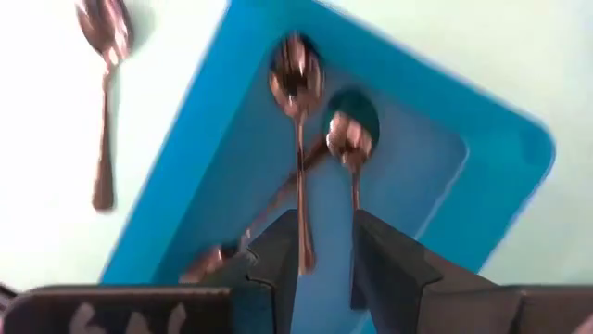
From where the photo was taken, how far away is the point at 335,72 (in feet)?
0.706

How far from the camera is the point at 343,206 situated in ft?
0.757

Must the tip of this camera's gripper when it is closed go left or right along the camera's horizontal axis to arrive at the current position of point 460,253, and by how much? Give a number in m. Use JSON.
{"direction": "right", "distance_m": 0.085}

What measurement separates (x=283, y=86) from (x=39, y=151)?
0.669 ft

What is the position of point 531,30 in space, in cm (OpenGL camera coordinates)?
(16.0, 9.6, -20.5)

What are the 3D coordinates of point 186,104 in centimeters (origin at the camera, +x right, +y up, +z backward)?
(-6.1, 3.5, -16.2)

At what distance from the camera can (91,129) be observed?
0.765 feet

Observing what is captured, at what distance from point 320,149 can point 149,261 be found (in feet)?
0.517

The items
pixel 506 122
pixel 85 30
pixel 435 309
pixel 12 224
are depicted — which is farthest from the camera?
pixel 12 224

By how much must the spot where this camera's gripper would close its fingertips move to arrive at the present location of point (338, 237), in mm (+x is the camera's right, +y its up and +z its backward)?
(21, -34, -125)

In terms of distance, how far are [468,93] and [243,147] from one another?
15.1cm

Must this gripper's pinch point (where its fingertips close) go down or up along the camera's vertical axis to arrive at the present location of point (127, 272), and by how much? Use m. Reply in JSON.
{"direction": "down", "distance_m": 0.051}

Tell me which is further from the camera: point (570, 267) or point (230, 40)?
point (570, 267)

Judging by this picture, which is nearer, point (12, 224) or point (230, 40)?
point (230, 40)

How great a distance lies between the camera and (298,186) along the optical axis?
0.229 m

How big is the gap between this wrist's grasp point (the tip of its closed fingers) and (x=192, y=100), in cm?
10.5

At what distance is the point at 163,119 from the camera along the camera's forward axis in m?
0.229

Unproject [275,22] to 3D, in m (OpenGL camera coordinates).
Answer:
(-0.015, 0.094, -0.191)

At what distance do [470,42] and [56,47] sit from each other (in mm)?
305

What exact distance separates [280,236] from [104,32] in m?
0.220

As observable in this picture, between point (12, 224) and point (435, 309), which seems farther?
point (12, 224)

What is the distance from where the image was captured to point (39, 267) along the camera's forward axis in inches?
9.94

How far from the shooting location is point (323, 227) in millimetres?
234

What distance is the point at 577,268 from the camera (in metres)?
0.227

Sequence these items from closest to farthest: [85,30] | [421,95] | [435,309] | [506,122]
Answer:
[435,309] → [506,122] → [421,95] → [85,30]

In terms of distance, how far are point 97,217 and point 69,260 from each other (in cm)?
4.8

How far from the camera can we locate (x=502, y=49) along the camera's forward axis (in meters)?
0.208
